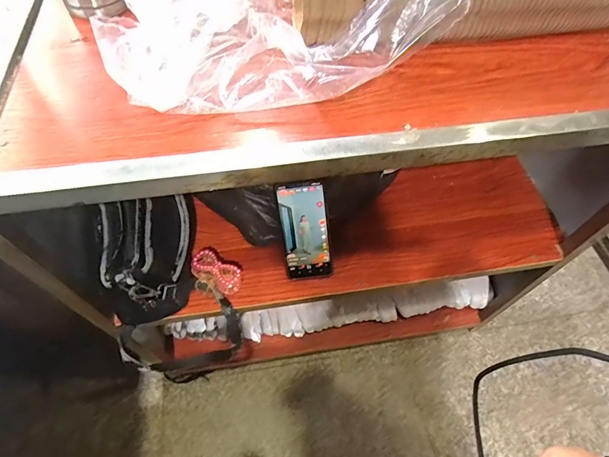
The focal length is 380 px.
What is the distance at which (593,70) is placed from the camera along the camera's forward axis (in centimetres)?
42.7

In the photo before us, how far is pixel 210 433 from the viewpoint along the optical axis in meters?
0.883

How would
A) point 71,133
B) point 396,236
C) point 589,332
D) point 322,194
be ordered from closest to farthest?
1. point 71,133
2. point 322,194
3. point 396,236
4. point 589,332

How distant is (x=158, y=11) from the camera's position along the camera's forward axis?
430 millimetres

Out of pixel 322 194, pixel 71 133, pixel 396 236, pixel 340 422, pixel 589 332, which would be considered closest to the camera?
pixel 71 133

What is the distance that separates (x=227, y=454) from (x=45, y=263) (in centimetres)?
65.8

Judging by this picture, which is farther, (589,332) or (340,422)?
(589,332)

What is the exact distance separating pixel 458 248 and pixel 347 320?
1.106 ft

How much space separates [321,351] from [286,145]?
0.702m

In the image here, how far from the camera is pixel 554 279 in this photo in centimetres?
111.7

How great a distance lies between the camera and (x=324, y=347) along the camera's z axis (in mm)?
937

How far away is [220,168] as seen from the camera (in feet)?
1.102

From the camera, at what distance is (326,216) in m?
0.581

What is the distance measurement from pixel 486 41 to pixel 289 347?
0.737 meters

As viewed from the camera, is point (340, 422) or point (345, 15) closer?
point (345, 15)

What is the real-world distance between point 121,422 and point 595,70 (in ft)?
3.624

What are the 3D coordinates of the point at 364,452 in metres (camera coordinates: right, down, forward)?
(0.135, 0.510, 0.860)

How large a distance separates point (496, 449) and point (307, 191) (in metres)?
0.774

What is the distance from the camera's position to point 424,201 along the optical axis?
75.5 cm

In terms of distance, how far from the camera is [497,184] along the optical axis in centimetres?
72.8

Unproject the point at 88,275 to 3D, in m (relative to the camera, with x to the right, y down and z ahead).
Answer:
(-0.305, 0.067, 0.535)

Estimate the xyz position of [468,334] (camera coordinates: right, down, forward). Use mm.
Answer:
(439, 284, 1016)
